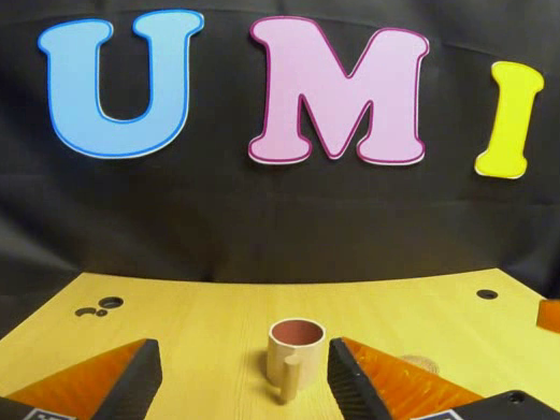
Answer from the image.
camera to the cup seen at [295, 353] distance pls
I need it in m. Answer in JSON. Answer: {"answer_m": 0.408}
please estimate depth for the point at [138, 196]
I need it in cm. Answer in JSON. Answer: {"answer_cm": 64.2}
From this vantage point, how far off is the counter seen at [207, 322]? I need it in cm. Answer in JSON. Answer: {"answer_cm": 60.4}
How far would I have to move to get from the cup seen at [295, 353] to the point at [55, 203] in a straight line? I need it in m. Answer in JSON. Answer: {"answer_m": 0.587}
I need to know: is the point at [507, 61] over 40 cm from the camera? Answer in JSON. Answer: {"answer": true}
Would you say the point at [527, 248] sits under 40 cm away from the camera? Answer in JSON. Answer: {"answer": false}
